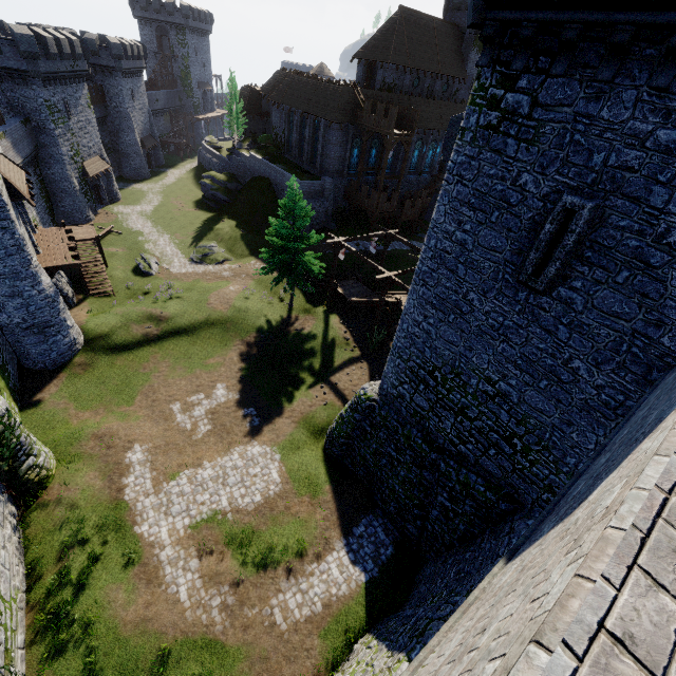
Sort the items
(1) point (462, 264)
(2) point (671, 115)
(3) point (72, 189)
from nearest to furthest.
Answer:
(2) point (671, 115)
(1) point (462, 264)
(3) point (72, 189)

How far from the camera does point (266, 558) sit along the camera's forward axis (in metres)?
15.0

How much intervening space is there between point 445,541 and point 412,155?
47591 millimetres

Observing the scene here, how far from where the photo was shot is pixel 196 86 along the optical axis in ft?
235

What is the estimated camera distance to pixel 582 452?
31.5 feet

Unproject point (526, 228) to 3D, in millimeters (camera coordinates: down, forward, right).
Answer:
(-2954, 9133, 5094)

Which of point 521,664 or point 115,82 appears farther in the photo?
point 115,82

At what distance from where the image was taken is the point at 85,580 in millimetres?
13453

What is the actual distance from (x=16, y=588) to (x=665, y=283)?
22.3 metres

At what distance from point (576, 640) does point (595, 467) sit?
388 centimetres

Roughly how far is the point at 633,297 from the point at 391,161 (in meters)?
44.1

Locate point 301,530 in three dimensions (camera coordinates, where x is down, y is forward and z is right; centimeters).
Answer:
(913, 1602, -173)

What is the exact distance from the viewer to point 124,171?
54.0m

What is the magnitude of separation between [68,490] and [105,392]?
7.45m

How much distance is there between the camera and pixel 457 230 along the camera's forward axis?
10.8 m

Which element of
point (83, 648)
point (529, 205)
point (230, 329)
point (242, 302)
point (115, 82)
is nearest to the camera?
point (529, 205)

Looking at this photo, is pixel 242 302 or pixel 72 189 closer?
pixel 242 302

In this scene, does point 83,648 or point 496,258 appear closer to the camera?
point 496,258

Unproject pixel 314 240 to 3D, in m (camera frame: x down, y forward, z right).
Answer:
(-7.87, 27.23, -1.91)

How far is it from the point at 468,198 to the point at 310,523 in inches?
608

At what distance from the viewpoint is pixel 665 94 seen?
255 inches

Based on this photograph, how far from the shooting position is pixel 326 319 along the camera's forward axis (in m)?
29.9

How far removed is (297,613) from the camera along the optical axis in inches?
532
